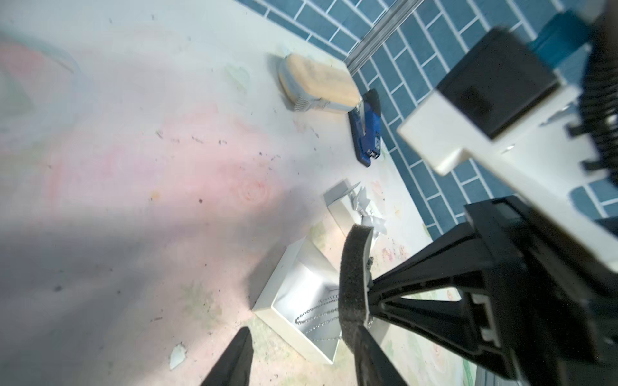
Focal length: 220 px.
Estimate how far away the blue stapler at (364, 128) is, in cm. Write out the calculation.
True size ≈ 14.5 cm
Opposite edges: (364, 94), (364, 164)
Size in the image = 164 - 94 = 70 px
Distance from the camera = focal length · true size / size in the image = 220 · 14.5 / 70 = 45.6 cm
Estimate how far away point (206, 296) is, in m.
0.160
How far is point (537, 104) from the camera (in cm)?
7.7
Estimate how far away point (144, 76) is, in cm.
19.2
